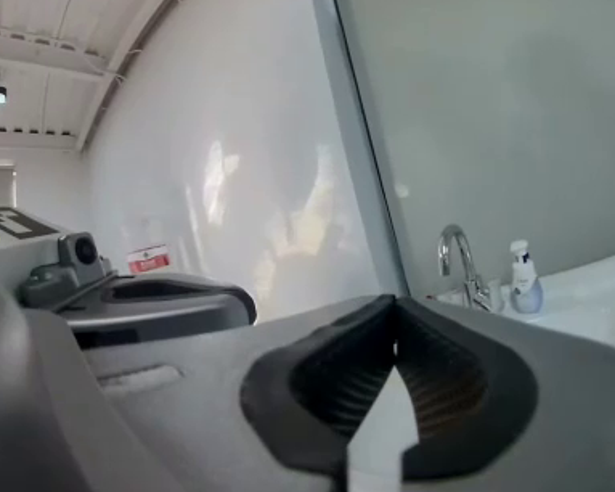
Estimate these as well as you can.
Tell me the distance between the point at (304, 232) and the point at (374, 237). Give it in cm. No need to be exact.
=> It comes to 24 cm.
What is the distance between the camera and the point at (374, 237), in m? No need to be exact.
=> Estimated at 0.74 m.
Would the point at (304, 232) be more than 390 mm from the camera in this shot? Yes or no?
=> Yes.
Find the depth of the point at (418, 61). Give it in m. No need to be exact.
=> Depth: 0.59 m.
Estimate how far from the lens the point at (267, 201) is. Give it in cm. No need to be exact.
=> It's roughly 91 cm from the lens.
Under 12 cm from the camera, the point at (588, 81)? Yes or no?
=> No.
